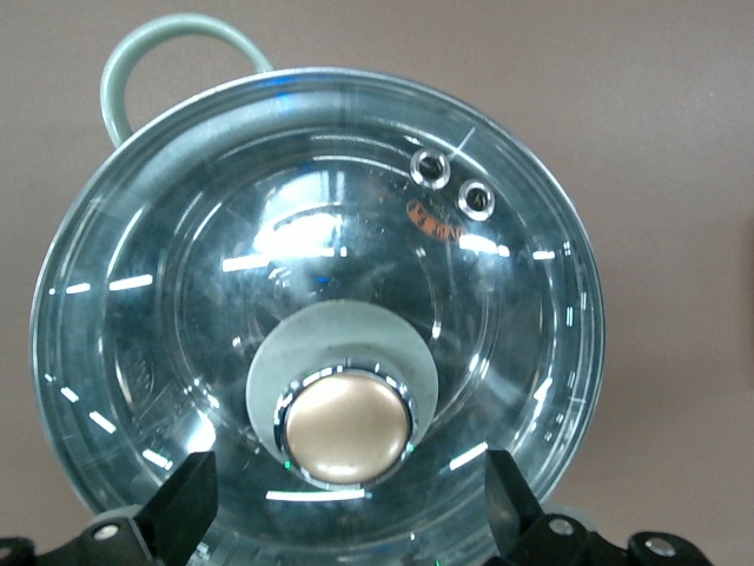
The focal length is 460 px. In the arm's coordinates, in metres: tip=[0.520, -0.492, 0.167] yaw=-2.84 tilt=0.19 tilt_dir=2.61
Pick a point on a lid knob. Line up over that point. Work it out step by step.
Lid knob: pixel (344, 426)
Where the gripper would land: (351, 460)
Offset right in the picture ≈ -0.003 m
Offset up in the picture ≈ 0.022 m
Picture right, in the arm's axes = (cos(yaw), sin(yaw)) = (cos(-2.84), sin(-2.84)) = (-0.955, -0.297)
Picture up, in the arm's axes = (-sin(yaw), cos(yaw)) = (0.297, -0.955)
Move = offset right × picture right + offset up × picture up = -0.003 × (-0.955, -0.297) + 0.022 × (0.297, -0.955) = (0.009, -0.020) m
Goal = tip + move = (0.520, -0.492) + (0.009, -0.020) = (0.529, -0.512) m
Length of the move = √(0.009² + (-0.020)²) = 0.022 m
Lined up before moving (within 0.02 m)? 0.022 ≥ 0.02, so no
